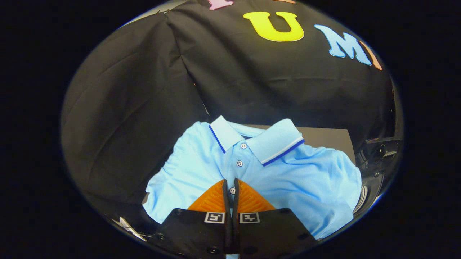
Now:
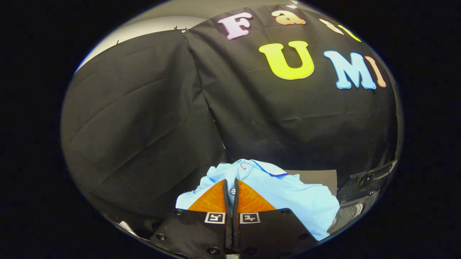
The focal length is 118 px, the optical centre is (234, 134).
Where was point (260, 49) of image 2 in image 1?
[244, 16]
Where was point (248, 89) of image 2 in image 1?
[231, 49]
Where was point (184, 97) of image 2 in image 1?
[160, 64]
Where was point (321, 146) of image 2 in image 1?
[314, 111]
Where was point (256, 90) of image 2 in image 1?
[240, 50]
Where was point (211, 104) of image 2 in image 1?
[190, 68]
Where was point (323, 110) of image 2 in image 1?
[315, 73]
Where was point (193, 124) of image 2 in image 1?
[170, 90]
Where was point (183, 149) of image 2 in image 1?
[161, 119]
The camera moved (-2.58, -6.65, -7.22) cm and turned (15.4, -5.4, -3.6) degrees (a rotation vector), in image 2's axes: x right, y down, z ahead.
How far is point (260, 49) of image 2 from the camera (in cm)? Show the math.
Same point in image 1: (244, 16)
Lens distortion: too large to triangulate
Estimated depth ≈ 54.4 cm
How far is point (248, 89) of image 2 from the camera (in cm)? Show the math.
Same point in image 1: (231, 49)
Lens distortion: too large to triangulate
Estimated depth ≈ 71.0 cm
